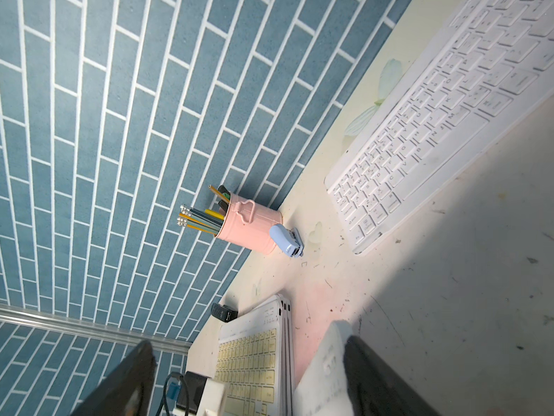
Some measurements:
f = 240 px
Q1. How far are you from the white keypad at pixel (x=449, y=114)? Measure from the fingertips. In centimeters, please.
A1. ~26.7cm

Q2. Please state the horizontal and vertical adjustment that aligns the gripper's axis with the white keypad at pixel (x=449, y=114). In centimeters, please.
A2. right 19.1cm, then up 6.6cm

